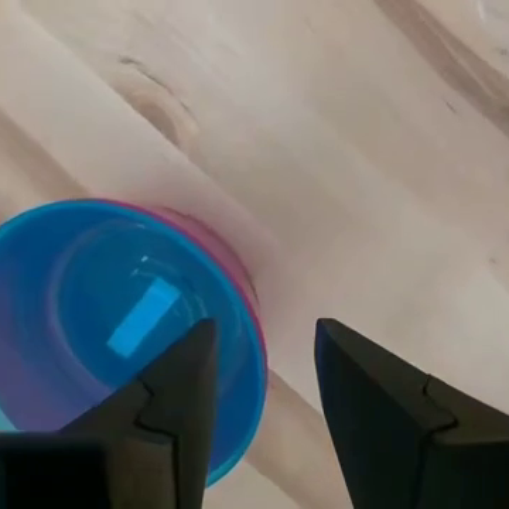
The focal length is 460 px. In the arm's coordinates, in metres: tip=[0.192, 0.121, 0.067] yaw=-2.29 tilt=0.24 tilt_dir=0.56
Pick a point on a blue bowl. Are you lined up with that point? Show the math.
Blue bowl: at (99, 318)
Where the gripper would land: (302, 246)
Error right in the image ≈ -0.087 m
Error up in the image ≈ -0.037 m
Image right, in the arm's axes = (cos(yaw), sin(yaw)) = (cos(-2.29), sin(-2.29)) = (-0.659, -0.752)
Image up, in the arm's axes = (-sin(yaw), cos(yaw)) = (0.752, -0.659)
Move = error right × image right + error up × image up = -0.087 × (-0.659, -0.752) + (-0.037) × (0.752, -0.659) = (0.030, 0.090) m
Target = tip + move = (0.192, 0.121) + (0.030, 0.090) = (0.222, 0.211) m
Distance to move = √(0.030² + 0.090²) = 0.095 m
Lined up (within 0.02 m)? 0.095 ≥ 0.02, so no
